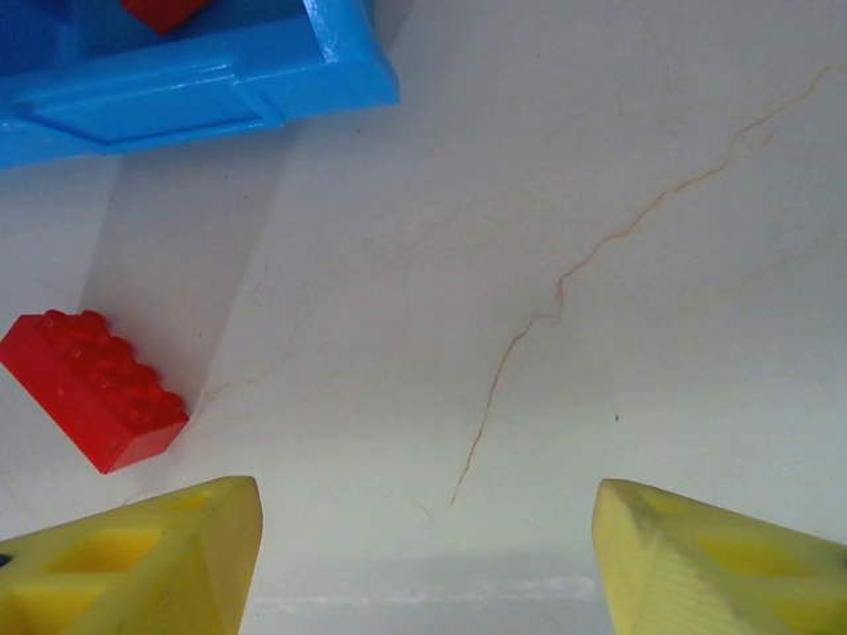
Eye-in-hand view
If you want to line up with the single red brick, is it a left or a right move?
left

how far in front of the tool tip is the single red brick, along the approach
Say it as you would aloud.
eight centimetres

